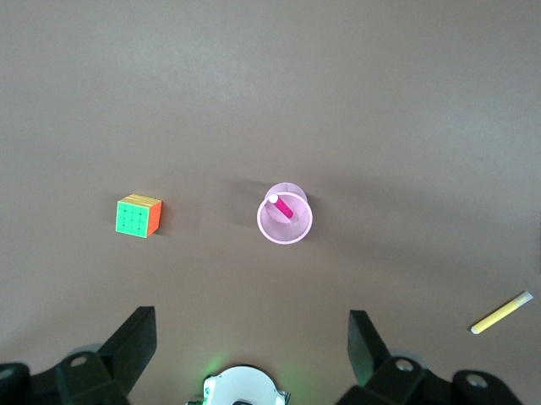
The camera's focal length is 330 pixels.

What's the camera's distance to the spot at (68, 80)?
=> 59.4 cm
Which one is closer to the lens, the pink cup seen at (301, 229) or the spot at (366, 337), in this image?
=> the spot at (366, 337)
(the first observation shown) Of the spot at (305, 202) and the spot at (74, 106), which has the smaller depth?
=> the spot at (305, 202)
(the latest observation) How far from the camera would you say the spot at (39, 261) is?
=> 69.2 cm
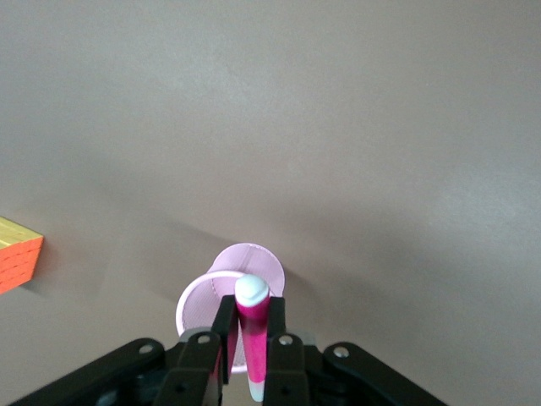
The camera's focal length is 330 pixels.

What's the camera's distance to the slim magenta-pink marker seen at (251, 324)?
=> 14.8 cm
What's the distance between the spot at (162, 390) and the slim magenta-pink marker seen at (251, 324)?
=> 6.6 cm
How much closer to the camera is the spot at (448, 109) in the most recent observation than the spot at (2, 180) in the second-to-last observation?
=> 33.7 cm
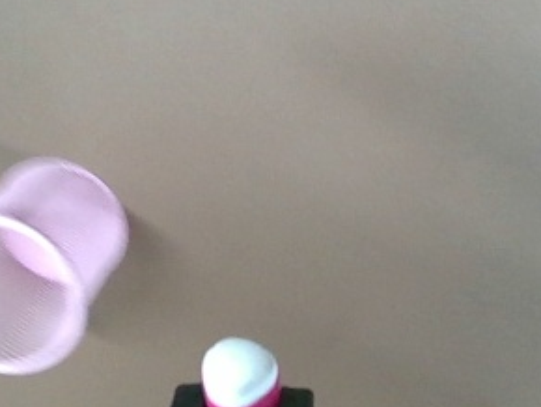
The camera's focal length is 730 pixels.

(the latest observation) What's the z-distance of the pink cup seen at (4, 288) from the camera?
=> 43.6 cm
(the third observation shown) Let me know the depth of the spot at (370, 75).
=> 40.8 cm
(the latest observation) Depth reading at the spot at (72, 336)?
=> 37.5 cm
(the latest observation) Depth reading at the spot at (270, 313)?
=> 46.7 cm
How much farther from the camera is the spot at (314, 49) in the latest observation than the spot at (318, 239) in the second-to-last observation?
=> 5.9 cm
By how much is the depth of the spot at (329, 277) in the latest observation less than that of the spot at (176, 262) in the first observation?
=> 21.8 cm
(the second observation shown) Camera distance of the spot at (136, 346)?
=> 11.0 cm
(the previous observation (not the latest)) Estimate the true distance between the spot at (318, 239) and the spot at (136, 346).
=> 25.4 cm
